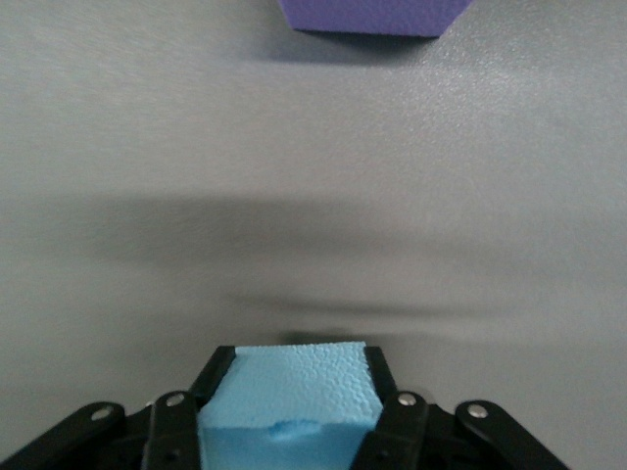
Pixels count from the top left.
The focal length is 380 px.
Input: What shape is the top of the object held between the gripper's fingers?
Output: Its top looks roughly square, with four sides.
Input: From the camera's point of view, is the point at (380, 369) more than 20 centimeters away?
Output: No.
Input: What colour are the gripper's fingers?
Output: Black.
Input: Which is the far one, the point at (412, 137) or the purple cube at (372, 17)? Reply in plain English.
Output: My answer is the point at (412, 137).
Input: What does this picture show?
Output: A black gripper holds a light blue foam block over a plain grey surface, with part of a purple block visible at the top edge.
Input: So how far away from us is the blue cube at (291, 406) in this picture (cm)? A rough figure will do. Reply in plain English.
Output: The camera is 11 centimeters from the blue cube at (291, 406).
